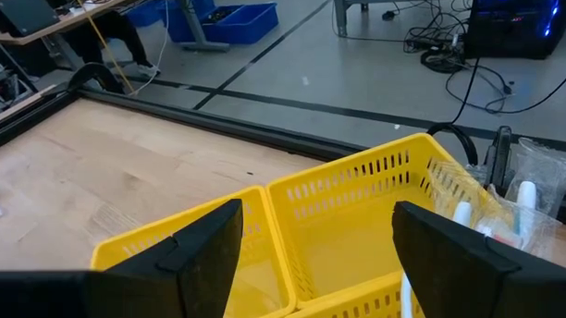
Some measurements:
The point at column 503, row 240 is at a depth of 158 millimetres.
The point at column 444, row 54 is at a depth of 2018 millimetres.
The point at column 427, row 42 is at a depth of 2166 millimetres.
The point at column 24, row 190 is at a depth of 451 millimetres.
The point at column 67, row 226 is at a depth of 372 millimetres.
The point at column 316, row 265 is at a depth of 262 millimetres.
